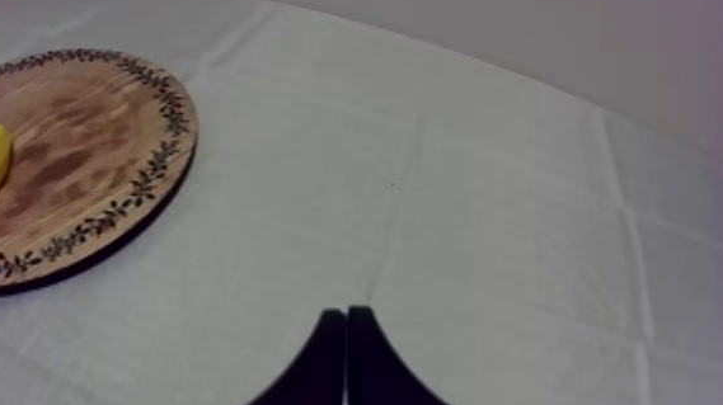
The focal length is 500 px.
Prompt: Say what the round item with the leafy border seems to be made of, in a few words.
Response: Wood, by the look of it

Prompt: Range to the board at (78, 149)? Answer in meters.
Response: 0.349 metres or so.

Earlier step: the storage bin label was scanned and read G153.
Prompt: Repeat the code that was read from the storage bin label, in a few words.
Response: The code was G153

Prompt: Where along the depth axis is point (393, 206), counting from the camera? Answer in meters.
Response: Close to 0.385 metres.

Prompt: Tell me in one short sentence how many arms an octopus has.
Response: An octopus has eight arms.

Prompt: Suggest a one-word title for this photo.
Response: Tabletop

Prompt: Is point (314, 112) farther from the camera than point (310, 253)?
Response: Yes

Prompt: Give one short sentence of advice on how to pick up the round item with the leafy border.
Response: Grip it by its rim and keep it level so that whatever is on it doesn't slide off.

